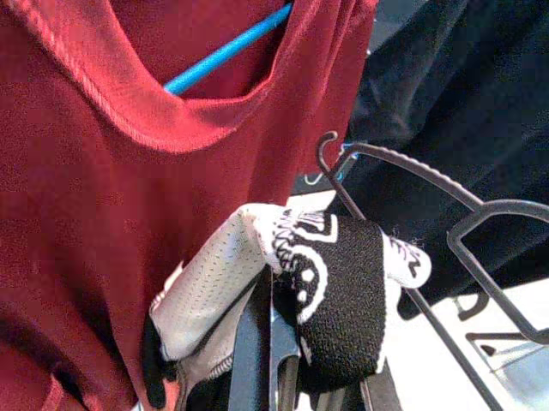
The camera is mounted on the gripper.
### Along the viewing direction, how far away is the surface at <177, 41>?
16.7 cm

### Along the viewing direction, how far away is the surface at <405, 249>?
8.5 cm

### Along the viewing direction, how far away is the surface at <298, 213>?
8.5 cm

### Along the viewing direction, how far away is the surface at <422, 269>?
8.6 cm

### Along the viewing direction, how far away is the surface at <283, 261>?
7.5 cm

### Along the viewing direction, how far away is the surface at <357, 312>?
6.8 cm

